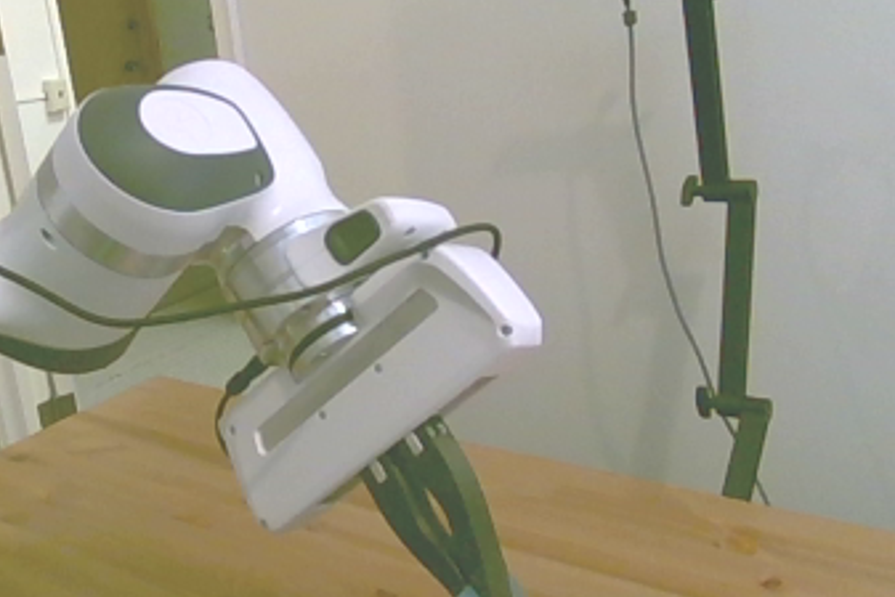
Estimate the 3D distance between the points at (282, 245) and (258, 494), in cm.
14.6
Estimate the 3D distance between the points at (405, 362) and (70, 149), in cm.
20.0
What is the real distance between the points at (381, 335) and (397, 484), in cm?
7.8
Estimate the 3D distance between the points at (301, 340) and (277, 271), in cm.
4.0
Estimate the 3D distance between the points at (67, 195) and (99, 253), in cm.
3.3
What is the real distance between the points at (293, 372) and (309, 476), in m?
0.057
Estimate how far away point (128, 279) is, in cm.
54.0
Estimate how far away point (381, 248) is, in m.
0.531
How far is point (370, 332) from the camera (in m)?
0.550
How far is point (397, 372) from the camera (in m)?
0.535
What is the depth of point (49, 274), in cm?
54.4
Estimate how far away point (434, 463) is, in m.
0.529
